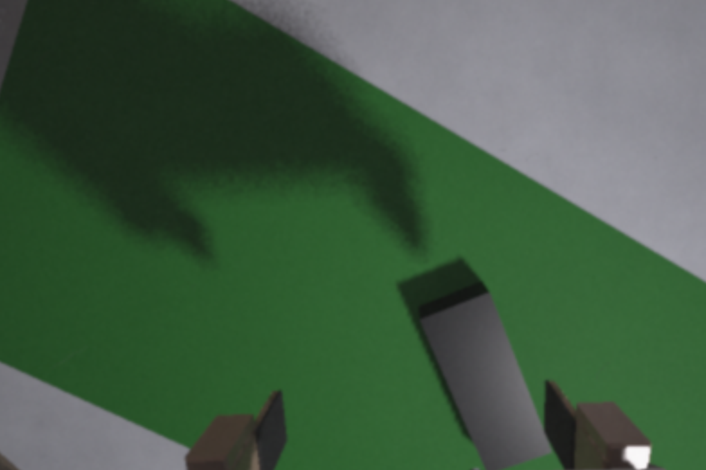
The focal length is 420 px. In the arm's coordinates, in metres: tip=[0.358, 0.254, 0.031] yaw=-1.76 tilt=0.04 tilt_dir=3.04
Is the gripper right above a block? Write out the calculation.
Block: pixel (483, 377)
Spot straight below the gripper: (410, 330)
Gap right in the picture ≈ 0.041 m
Gap up in the picture ≈ -0.022 m
Picture right, in the arm's axes = (cos(yaw), sin(yaw)) = (cos(-1.76), sin(-1.76)) = (-0.188, -0.982)
Picture up, in the arm's axes = (-sin(yaw), cos(yaw)) = (0.982, -0.188)
Move = gap right · picture right + gap up · picture up = 0.041 · (-0.188, -0.982) + (-0.022) · (0.982, -0.188) = (-0.029, -0.036) m
Goal = tip + move = (0.358, 0.254) + (-0.029, -0.036) = (0.329, 0.218) m
Length of the move = √((-0.029)² + (-0.036)²) = 0.046 m
Lined up (within 0.02 m)? 0.046 ≥ 0.02, so no
